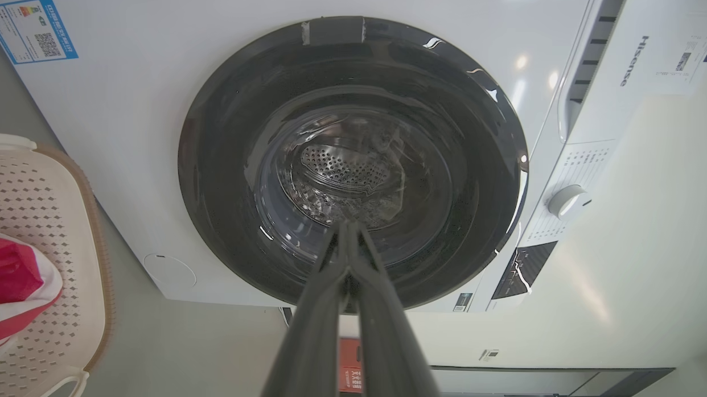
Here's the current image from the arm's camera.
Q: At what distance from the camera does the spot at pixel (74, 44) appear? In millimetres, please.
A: approximately 315 millimeters
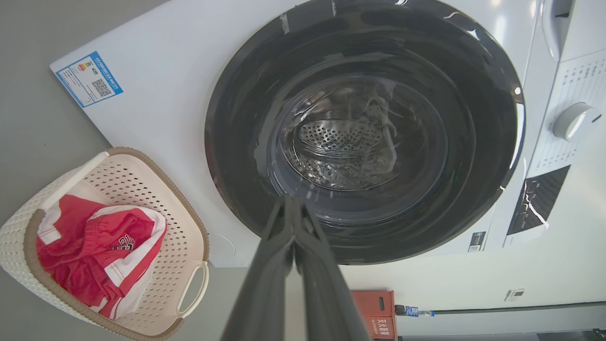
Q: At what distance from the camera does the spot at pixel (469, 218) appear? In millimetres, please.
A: approximately 420 millimeters
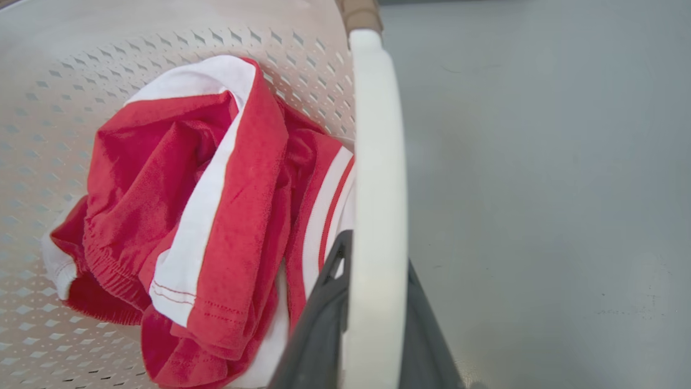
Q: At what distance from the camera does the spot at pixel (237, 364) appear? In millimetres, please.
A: approximately 182 millimeters
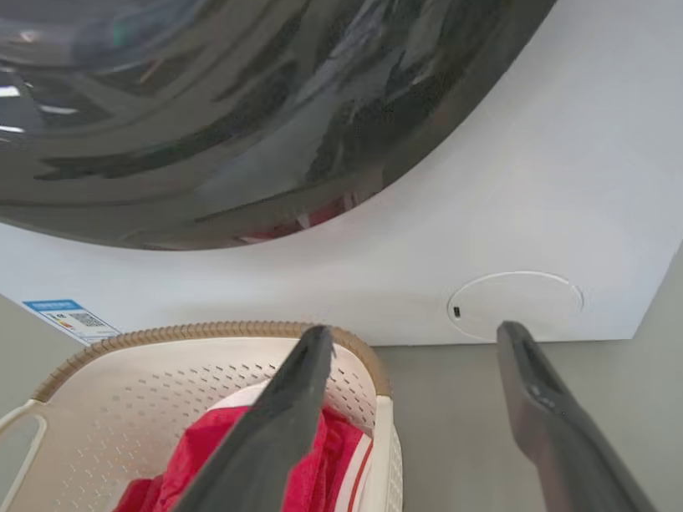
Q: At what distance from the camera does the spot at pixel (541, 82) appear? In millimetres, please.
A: approximately 166 millimeters
